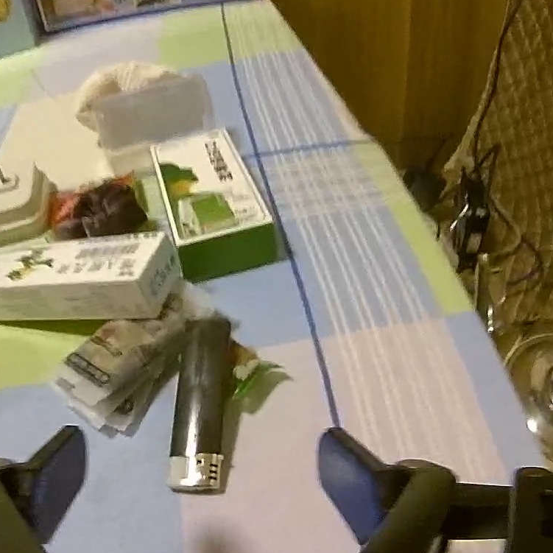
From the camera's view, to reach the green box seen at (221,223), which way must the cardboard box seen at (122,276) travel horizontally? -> right
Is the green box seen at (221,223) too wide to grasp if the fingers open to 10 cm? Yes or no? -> no
